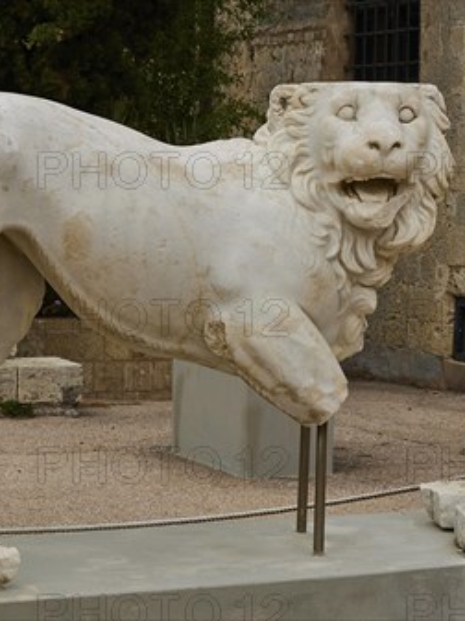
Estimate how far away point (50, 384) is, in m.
9.742
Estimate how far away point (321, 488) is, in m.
4.836
